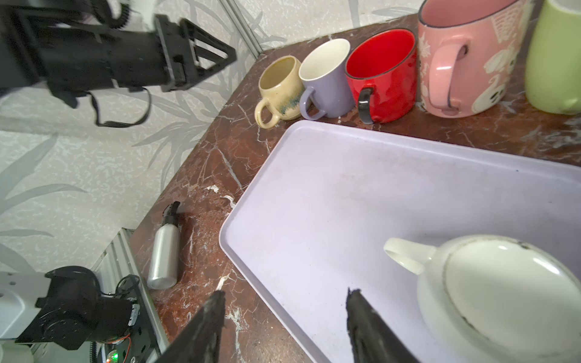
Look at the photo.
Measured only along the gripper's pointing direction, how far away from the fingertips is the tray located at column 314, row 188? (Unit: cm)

22.3 centimetres

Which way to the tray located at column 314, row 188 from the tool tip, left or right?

Right

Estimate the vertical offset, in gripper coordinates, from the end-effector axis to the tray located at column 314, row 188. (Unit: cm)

6.5 centimetres down

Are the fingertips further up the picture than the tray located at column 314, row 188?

No

